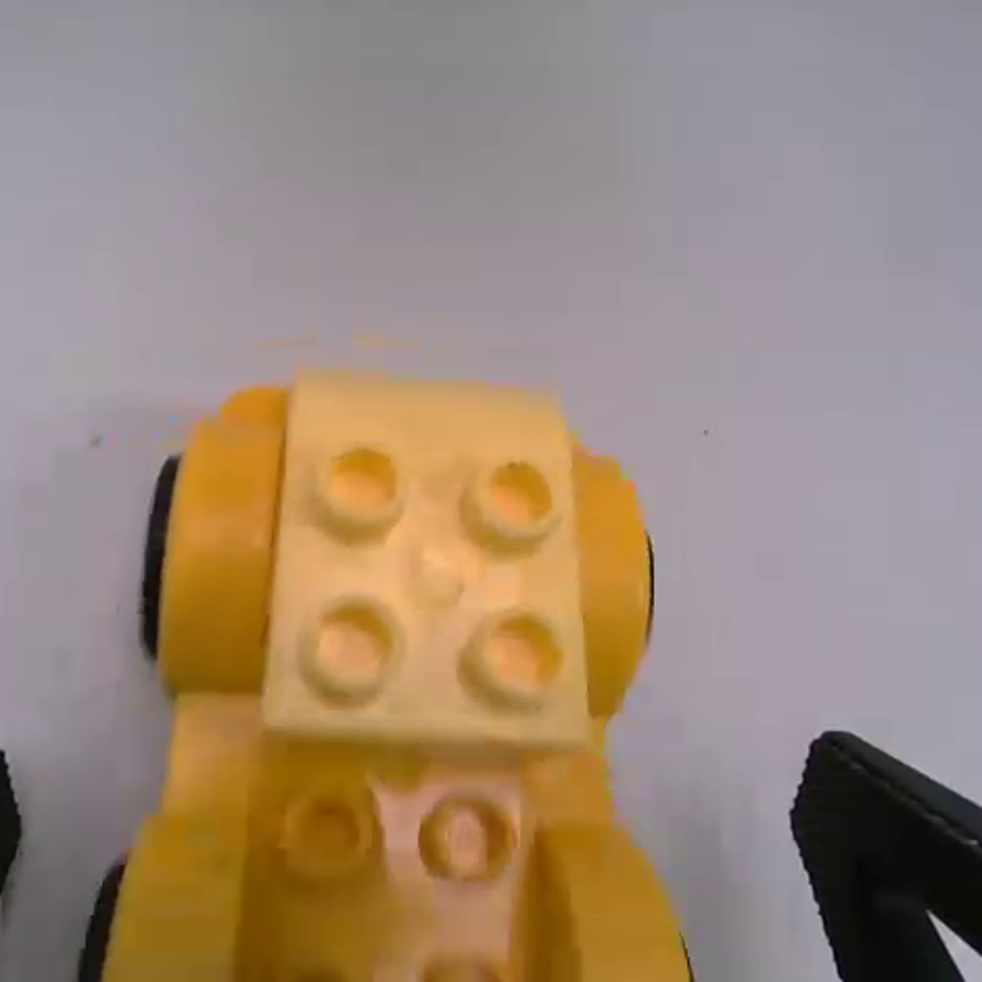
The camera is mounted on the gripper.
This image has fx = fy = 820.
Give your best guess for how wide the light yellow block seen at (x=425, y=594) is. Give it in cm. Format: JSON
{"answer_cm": 3.1}
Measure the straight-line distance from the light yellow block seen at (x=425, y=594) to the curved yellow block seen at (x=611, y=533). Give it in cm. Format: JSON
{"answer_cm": 2.4}
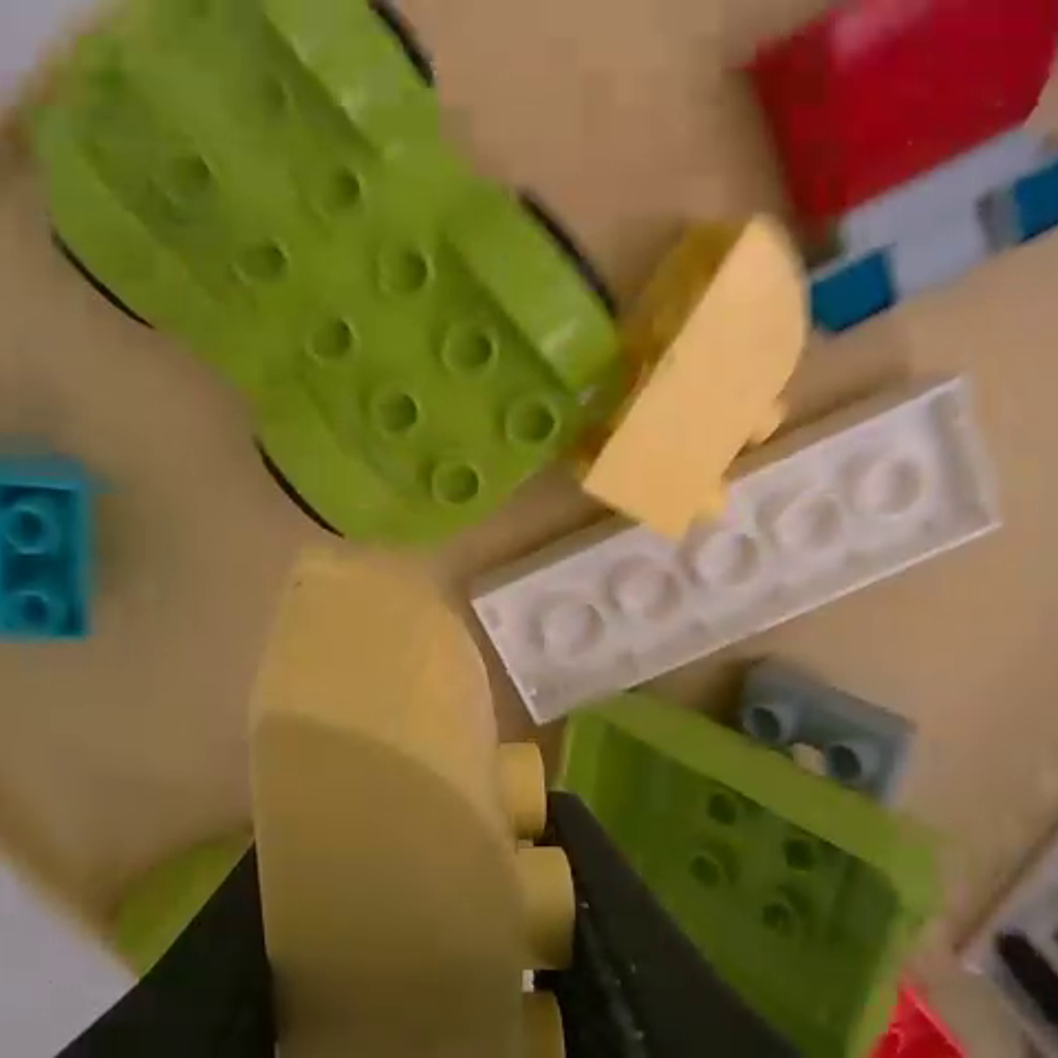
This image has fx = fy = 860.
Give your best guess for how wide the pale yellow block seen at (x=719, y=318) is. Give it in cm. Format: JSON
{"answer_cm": 2.5}
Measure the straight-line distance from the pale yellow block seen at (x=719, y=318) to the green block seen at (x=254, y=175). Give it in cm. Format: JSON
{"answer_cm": 7.4}
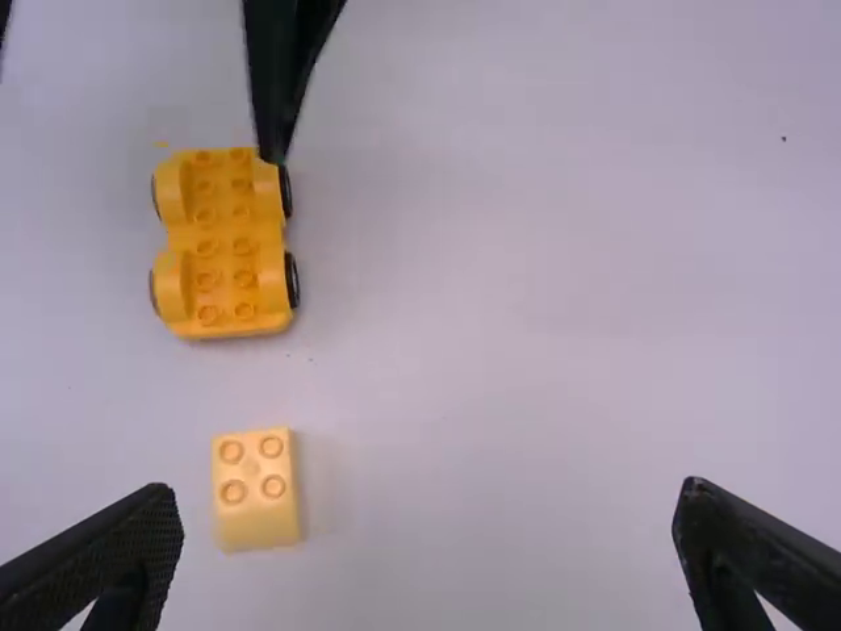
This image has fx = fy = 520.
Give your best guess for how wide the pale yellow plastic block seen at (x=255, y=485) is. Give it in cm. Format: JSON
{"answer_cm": 3.2}
